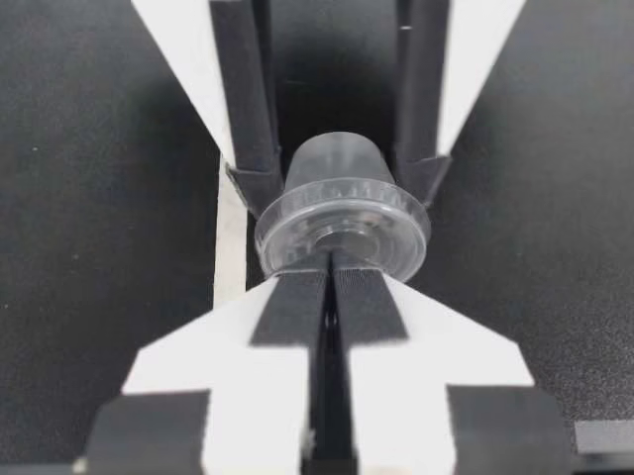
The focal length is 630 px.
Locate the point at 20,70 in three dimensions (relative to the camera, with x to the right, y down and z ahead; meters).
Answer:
(-0.104, -0.054, 0.207)

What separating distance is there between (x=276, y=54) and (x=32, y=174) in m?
0.087

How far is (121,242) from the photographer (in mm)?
189

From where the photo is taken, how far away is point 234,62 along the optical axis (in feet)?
0.404

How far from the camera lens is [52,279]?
185 millimetres

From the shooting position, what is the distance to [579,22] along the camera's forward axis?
0.220m

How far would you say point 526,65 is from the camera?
0.702 feet

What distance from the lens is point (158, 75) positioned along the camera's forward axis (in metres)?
0.208

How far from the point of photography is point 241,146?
141mm

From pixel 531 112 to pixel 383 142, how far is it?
0.166 feet

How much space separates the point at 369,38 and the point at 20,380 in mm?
152

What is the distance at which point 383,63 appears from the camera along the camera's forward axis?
0.212 meters

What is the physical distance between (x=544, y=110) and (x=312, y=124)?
7.7 centimetres

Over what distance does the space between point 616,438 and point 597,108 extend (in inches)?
4.14

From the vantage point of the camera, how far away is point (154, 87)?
20.6cm

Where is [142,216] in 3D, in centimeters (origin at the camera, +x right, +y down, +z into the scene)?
(-5.9, -0.5, 19.2)

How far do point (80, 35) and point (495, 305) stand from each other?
16.1 cm

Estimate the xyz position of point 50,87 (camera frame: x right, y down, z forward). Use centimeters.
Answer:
(-9.3, -4.8, 20.5)
